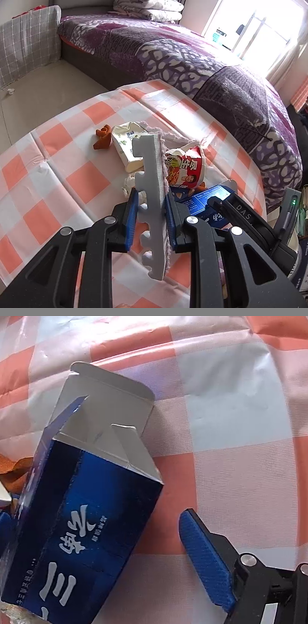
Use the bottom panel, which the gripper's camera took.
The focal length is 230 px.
- Euclidean the spot at (246, 571)–the blue box @ (84, 529): 7 cm
- camera range to the blue box @ (84, 529): 10 cm
- d_depth(the spot at (152, 603), the spot at (66, 508)): 2 cm
- the spot at (204, 387) camera range: 12 cm
- estimated depth of the spot at (145, 356): 13 cm
